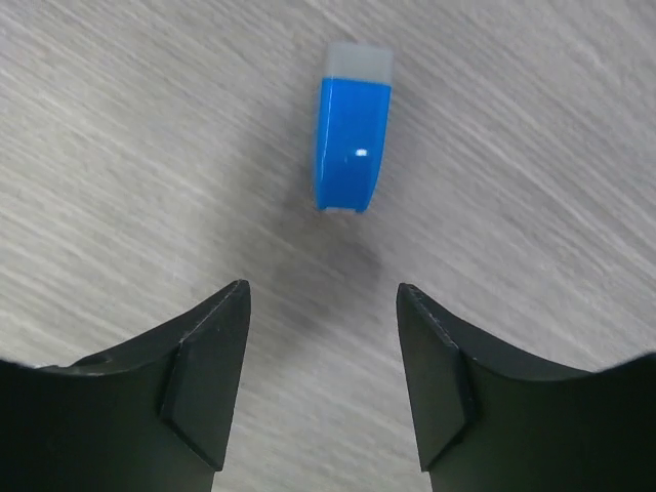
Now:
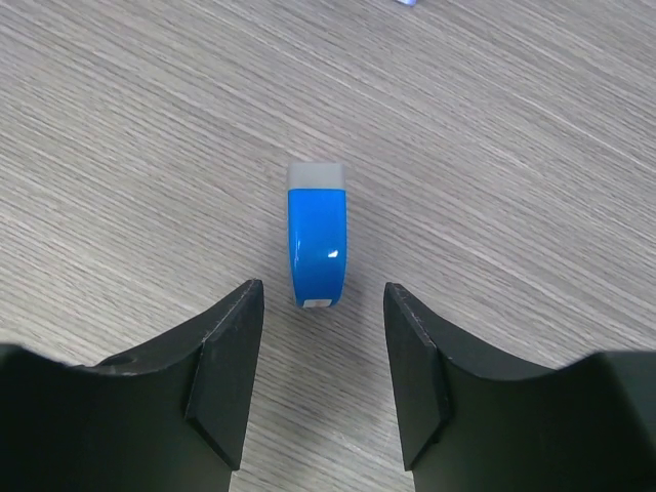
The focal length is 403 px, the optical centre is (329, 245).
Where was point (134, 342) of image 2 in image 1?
[142, 222]
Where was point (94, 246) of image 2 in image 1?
[93, 111]
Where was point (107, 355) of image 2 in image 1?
[114, 232]
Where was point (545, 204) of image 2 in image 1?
[612, 119]
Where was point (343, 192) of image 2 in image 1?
[389, 87]
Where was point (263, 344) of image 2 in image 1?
[277, 238]
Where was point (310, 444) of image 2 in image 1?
[313, 335]
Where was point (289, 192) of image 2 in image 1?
[324, 79]
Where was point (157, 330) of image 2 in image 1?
[166, 212]
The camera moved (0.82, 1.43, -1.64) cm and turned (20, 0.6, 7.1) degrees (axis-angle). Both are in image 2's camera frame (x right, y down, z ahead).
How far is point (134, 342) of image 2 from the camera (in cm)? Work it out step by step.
In image 1: (142, 222)
Lens distortion: small
With the camera's turn undone = (142, 222) rotated by (-20, -0.6, -7.1) degrees = (134, 392)
Shift in y = 392 - 342 = 50 px
Pixels from centre = 392 - 245 = 147 px
Depth = (focal length × move down - pixels from centre × move ahead) / shift = (403 × 1.43 - 147 × (-1.64)) / 50 = (576.29 - (-241.08)) / 50 = 817.37 / 50 = 16.3 cm
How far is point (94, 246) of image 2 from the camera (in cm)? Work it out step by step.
In image 1: (93, 111)
Lens distortion: small
With the camera's turn undone = (93, 111) rotated by (-20, -0.6, -7.1) degrees = (91, 285)
Shift in y = 285 - 246 = 39 px
Pixels from centre = 285 - 245 = 40 px
Depth = (focal length × move down - pixels from centre × move ahead) / shift = (403 × 1.43 - 40 × (-1.64)) / 39 = (576.29 - (-65.6)) / 39 = 641.89 / 39 = 16.5 cm
